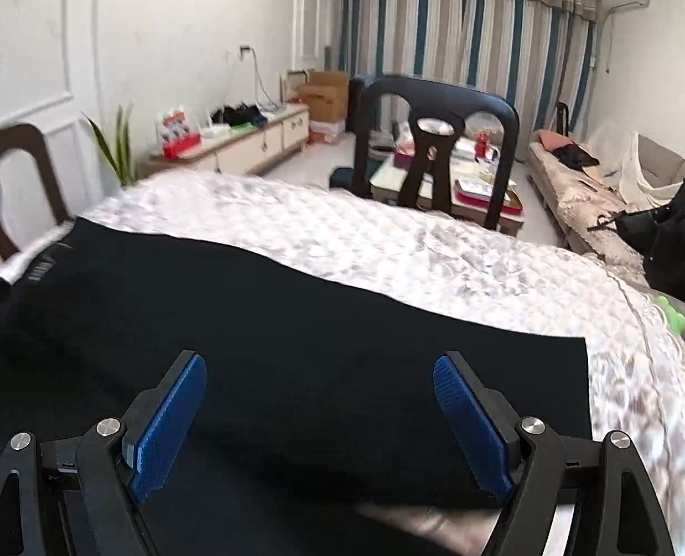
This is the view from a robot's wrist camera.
From this vantage point, how far off is the spot at <589, 369>?
0.24 m

Let me know the depth of the spot at <360, 9>.
3.01 m

For the spot at <255, 120> and the spot at <352, 228>, whose distance to the camera is larger?
the spot at <255, 120>

